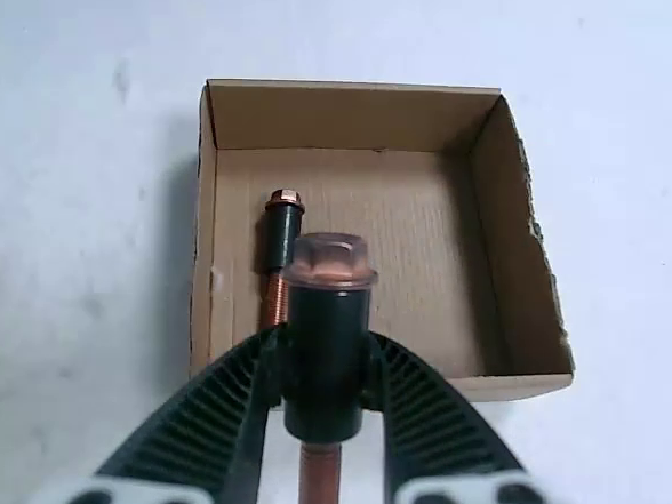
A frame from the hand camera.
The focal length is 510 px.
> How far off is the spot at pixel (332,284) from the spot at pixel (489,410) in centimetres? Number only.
15.9
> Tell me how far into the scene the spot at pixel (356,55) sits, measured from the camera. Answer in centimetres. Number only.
31.8
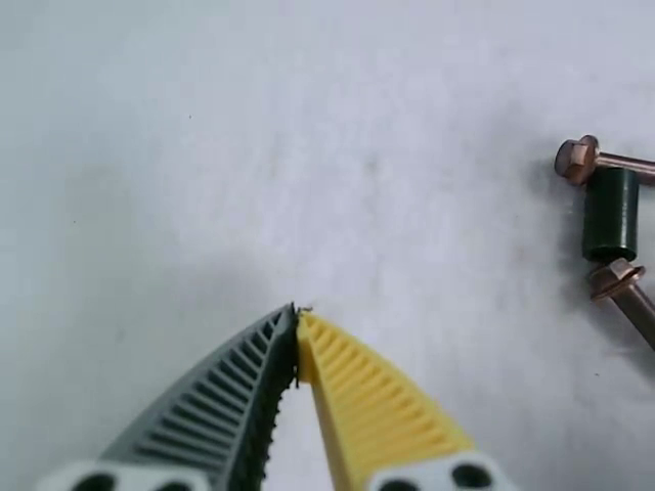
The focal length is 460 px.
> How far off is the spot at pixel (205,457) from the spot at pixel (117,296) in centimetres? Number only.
11.9
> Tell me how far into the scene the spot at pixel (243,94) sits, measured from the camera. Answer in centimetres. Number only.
21.4
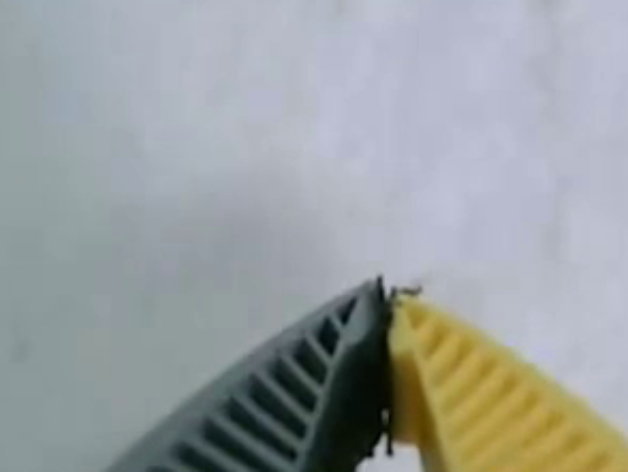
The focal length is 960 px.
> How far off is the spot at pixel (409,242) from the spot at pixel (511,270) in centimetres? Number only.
2.0
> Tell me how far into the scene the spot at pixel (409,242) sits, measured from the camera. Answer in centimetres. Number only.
17.9
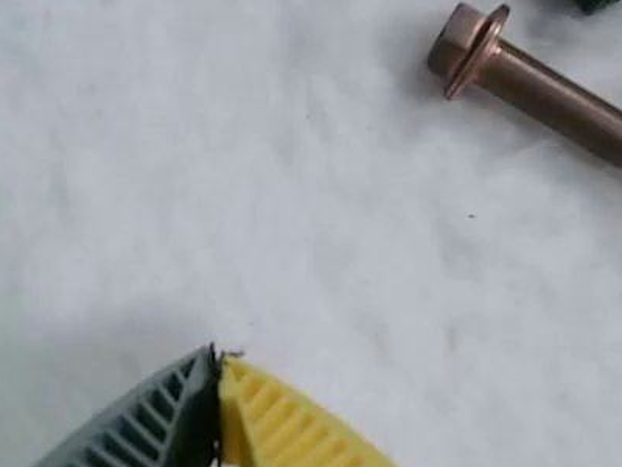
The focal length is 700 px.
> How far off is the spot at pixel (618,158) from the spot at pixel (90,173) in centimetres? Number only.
10.6
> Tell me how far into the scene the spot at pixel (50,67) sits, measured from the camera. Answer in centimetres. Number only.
14.8
